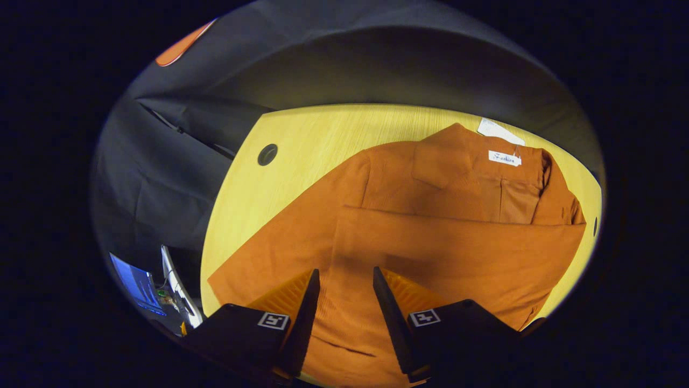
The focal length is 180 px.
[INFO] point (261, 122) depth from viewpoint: 404 mm
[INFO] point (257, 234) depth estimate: 263 mm
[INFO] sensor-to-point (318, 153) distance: 281 mm
